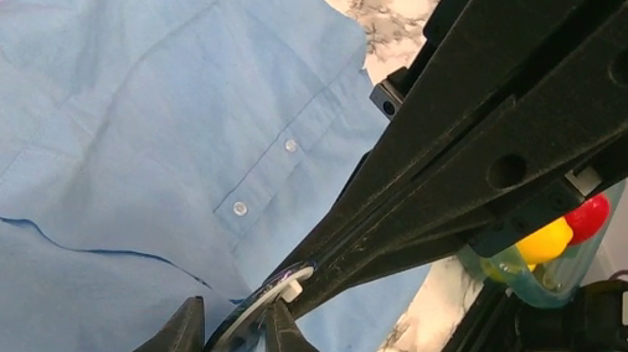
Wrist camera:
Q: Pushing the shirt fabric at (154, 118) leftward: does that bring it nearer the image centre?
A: No.
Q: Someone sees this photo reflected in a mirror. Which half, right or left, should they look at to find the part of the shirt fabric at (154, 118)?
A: Right.
